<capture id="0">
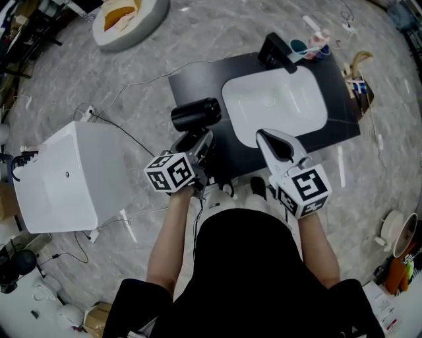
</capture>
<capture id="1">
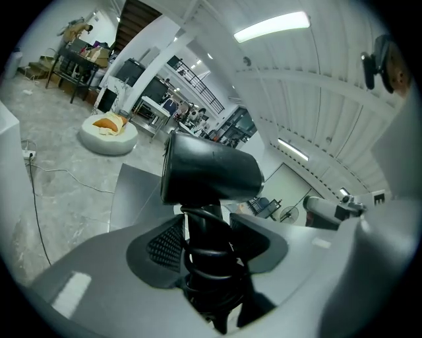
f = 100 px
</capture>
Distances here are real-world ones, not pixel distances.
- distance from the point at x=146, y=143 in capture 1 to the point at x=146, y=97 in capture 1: 104 centimeters
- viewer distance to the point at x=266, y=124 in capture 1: 351 centimeters
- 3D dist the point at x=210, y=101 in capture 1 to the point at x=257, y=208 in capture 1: 889 centimeters
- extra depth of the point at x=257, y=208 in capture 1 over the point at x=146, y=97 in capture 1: 199 centimeters
